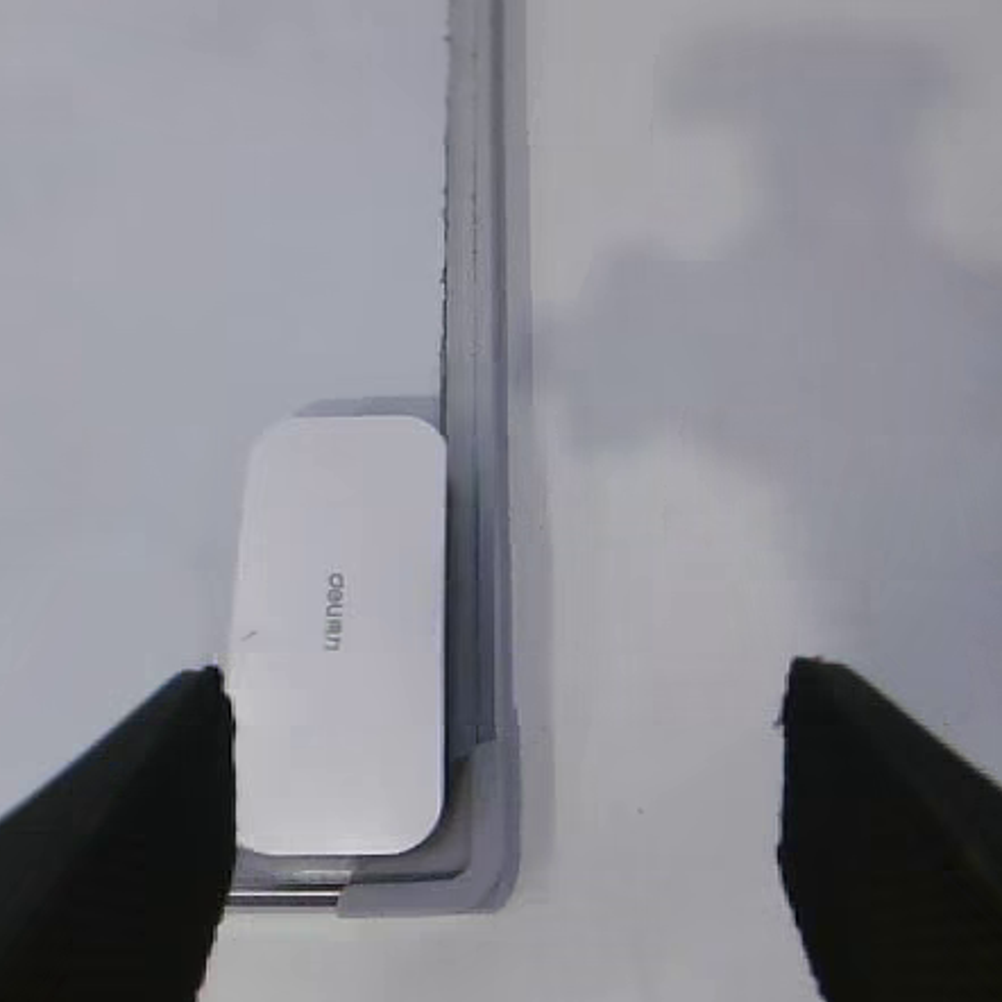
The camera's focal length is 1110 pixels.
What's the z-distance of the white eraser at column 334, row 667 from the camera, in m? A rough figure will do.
About 0.31 m.
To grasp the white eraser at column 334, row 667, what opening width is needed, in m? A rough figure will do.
About 0.06 m.
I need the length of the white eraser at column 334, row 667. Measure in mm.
About 129 mm.
